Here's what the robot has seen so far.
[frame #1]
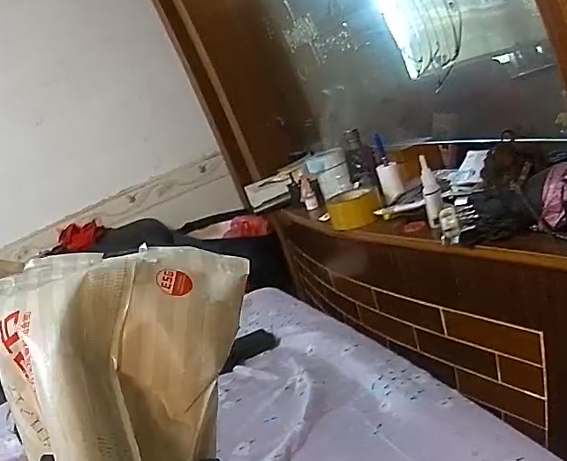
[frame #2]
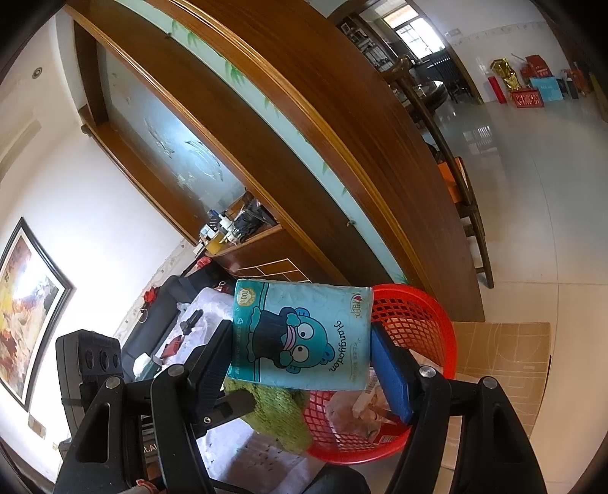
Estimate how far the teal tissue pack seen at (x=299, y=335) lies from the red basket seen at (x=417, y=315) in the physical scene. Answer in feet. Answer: ~0.6 ft
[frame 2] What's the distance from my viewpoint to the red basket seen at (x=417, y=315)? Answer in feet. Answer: ~0.8 ft
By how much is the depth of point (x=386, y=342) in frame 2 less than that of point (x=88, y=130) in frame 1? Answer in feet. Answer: 6.1 ft
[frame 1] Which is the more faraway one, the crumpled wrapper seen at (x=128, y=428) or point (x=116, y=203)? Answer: point (x=116, y=203)
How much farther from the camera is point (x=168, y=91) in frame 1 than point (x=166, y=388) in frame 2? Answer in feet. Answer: 6.5 ft
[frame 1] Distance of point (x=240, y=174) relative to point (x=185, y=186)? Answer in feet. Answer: ~1.1 ft
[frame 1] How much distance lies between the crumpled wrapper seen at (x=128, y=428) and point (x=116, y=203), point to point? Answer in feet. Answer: ~6.5 ft
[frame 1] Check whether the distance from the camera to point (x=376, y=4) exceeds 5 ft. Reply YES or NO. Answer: NO
